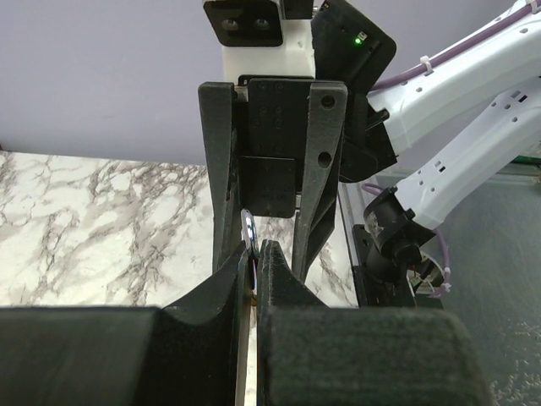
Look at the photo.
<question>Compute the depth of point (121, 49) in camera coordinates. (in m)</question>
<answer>Close to 0.593 m.</answer>
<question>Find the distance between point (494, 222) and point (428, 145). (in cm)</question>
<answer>Estimated: 20.2 cm.</answer>
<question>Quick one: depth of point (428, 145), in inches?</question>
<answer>Estimated at 27.8 in.</answer>
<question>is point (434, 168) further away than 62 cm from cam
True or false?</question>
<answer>false</answer>
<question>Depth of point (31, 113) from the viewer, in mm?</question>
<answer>It's 684 mm away.</answer>
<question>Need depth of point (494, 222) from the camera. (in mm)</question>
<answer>About 644 mm.</answer>
